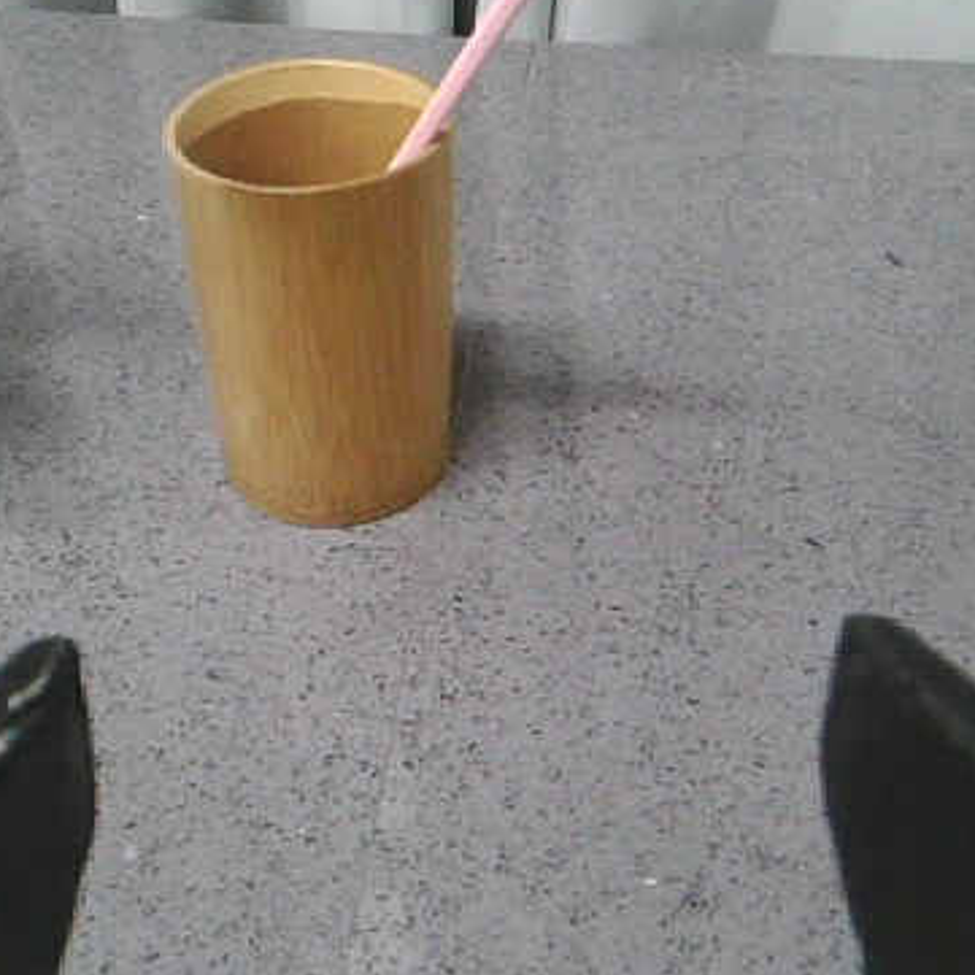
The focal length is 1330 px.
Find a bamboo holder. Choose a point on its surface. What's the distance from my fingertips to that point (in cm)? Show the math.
Where the fingertips would meet: at (486, 727), depth ≈ 11.7 cm
Bamboo holder: at (320, 257), depth ≈ 36.0 cm
Ahead = object depth - fingertip depth = 36.0 - 11.7 = 24.3 cm
Right of the fingertips ≈ -3.9 cm
Down from the fingertips ≈ -6.0 cm
Straight-line distance = sqrt(ahead^2 + right^2 + down^2) = sqrt(24.3^2 + (-3.9)^2 + (-6.0)^2) = 25.3 cm
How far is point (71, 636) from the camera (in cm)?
39.8
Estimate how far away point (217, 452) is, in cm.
46.1
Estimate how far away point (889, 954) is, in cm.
10.2
